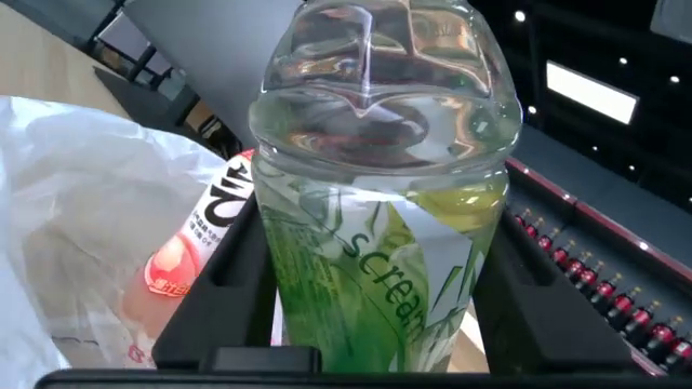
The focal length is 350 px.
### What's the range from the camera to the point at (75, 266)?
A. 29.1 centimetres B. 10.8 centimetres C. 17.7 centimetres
A. 29.1 centimetres

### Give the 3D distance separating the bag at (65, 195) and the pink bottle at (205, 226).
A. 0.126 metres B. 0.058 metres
A. 0.126 metres

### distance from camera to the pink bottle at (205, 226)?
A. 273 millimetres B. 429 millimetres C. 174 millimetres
A. 273 millimetres

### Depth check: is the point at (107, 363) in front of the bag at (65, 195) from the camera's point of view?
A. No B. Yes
B. Yes

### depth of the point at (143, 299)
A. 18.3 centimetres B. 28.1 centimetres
B. 28.1 centimetres

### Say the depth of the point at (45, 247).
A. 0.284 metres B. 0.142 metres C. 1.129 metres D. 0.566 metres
A. 0.284 metres

